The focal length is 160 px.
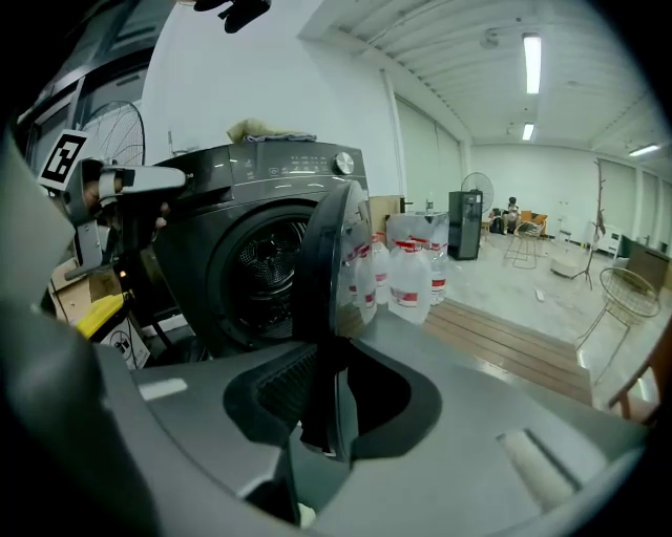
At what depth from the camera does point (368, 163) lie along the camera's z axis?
1.39 metres

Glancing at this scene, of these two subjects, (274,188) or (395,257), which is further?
(395,257)

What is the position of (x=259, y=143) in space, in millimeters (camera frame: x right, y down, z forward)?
(-163, -258, 267)

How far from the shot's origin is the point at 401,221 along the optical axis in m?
1.28

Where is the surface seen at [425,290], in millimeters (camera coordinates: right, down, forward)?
(502, 142, 824)

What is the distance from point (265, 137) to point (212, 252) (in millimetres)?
263

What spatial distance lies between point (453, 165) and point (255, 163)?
420.9 cm

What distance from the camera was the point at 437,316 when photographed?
988 millimetres

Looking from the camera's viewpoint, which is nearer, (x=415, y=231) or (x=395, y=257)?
(x=395, y=257)

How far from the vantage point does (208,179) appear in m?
0.23

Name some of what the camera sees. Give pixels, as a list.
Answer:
- drum [263, 267]

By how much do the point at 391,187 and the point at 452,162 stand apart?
8.500ft

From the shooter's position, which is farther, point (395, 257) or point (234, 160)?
point (395, 257)

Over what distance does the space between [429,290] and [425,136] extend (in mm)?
2765

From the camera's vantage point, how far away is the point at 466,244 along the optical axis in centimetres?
186.8

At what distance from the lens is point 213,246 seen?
10.42 inches

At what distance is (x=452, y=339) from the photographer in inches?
30.68

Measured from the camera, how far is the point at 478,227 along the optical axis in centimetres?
175.4
